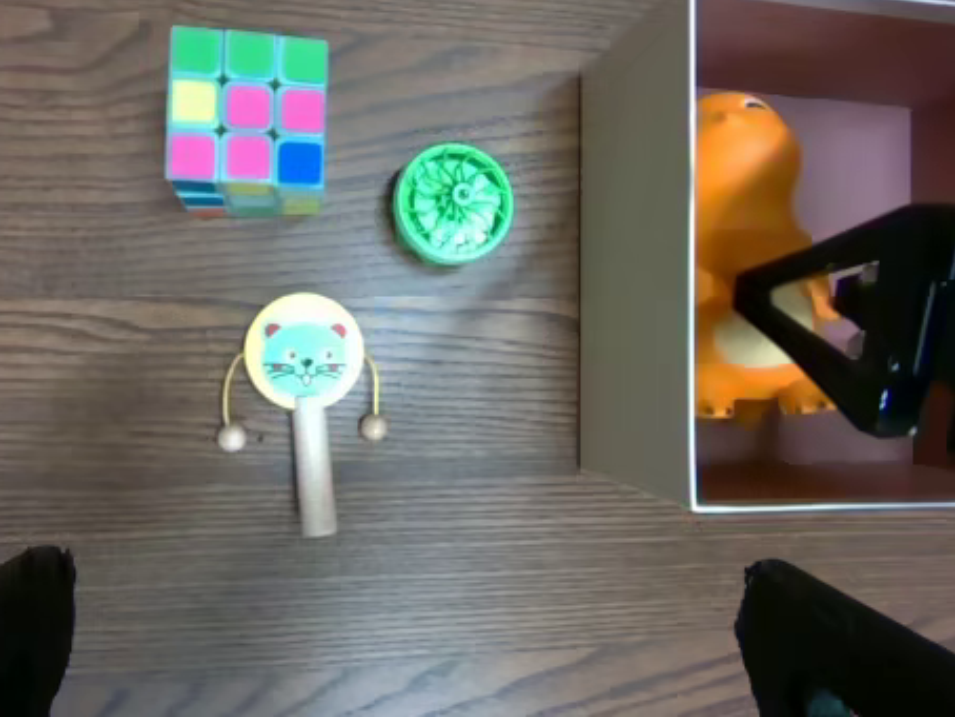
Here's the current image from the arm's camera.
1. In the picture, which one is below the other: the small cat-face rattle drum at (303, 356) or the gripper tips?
the gripper tips
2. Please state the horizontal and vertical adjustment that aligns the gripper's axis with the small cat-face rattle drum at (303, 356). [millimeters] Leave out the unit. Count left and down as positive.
(46, 63)
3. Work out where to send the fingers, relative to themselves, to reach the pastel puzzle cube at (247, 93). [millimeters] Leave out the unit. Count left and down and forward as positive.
(59, -44, 190)
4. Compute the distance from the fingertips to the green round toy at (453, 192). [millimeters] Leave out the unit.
223
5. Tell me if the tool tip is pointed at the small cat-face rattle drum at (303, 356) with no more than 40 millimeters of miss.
no
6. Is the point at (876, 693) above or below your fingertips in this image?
below
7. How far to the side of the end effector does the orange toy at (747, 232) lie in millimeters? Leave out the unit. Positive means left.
-137
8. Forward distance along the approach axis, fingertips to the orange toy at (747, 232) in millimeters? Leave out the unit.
198
